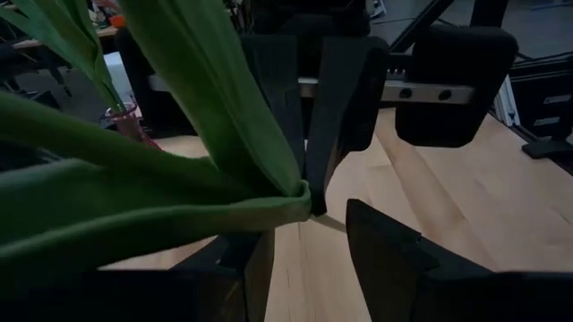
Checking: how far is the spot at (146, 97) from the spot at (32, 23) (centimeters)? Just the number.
20.3
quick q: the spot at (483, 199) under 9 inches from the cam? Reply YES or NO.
NO
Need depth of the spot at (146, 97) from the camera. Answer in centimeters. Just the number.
15.8
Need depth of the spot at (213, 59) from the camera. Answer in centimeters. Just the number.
6.3
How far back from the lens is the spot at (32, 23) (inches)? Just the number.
10.2
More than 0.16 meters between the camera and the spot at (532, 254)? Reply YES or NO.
YES
